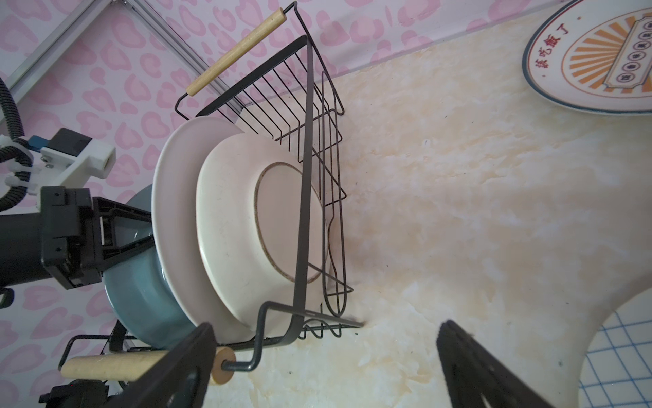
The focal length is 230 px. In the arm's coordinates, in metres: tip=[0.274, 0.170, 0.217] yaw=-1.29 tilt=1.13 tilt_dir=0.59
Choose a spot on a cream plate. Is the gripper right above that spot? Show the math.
Cream plate: pixel (240, 229)
Spot straight below the gripper: (427, 350)
Gap right in the picture ≈ -0.096 m
Gap up in the picture ≈ 0.082 m
Picture right, in the arm's axes = (cos(yaw), sin(yaw)) = (cos(-1.29), sin(-1.29)) = (0.277, -0.961)
Picture up, in the arm's axes = (-sin(yaw), cos(yaw)) = (0.961, 0.277)
Move = gap right · picture right + gap up · picture up = -0.096 · (0.277, -0.961) + 0.082 · (0.961, 0.277) = (0.052, 0.115) m
Goal = tip + move = (0.274, 0.170) + (0.052, 0.115) = (0.326, 0.285) m
Length of the move = √(0.052² + 0.115²) = 0.126 m
Lined up (within 0.02 m)? 0.126 ≥ 0.02, so no
